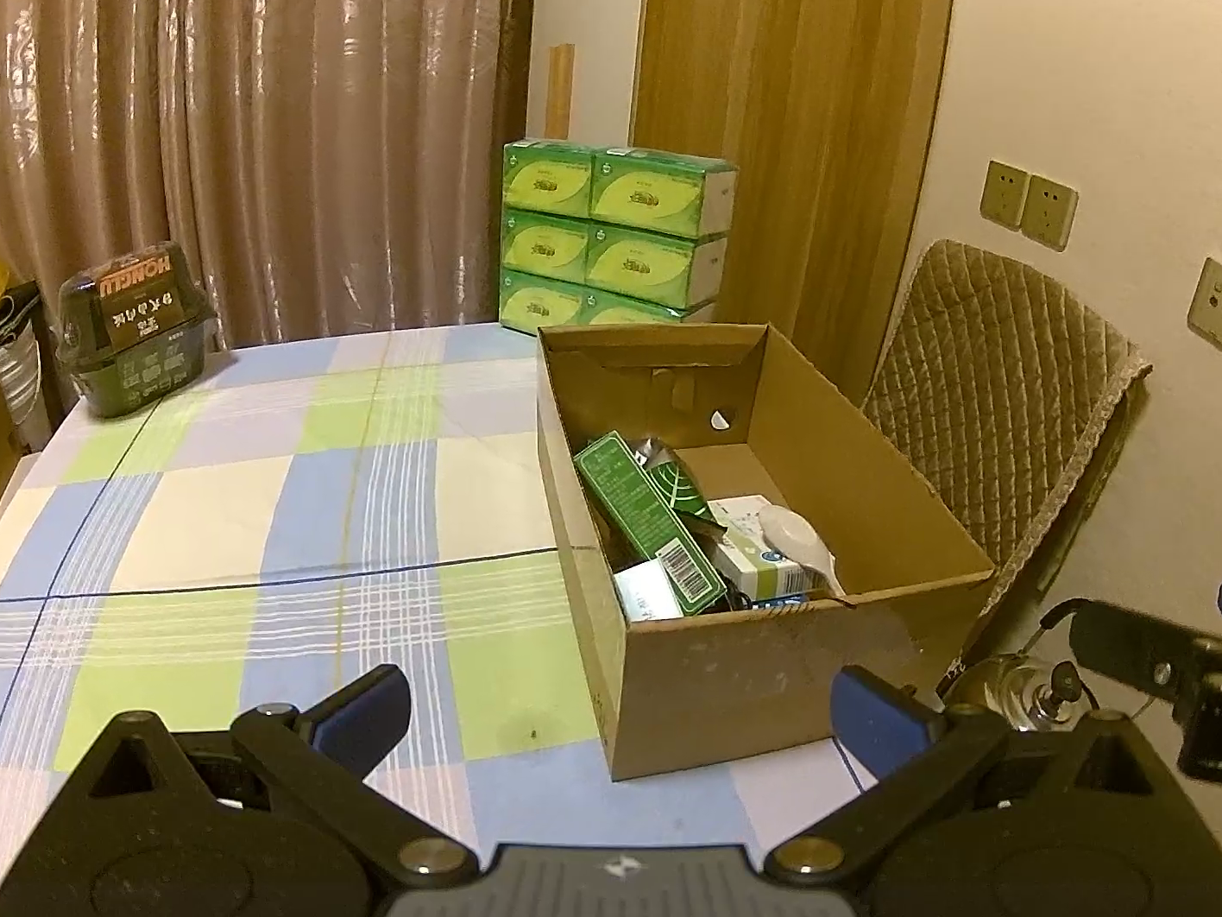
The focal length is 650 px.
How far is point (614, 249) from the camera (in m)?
0.663
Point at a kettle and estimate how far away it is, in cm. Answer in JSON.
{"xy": [1023, 691], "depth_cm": 58.0}
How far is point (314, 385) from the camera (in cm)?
65.2
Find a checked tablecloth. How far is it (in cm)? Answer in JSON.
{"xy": [247, 518], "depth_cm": 47.4}
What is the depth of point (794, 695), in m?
0.314
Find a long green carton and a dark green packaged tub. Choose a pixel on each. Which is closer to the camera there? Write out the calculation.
Long green carton: pixel (648, 518), depth ≈ 35.9 cm
Dark green packaged tub: pixel (139, 337), depth ≈ 54.0 cm
Depths: 35.9 < 54.0
Closer to the camera: long green carton
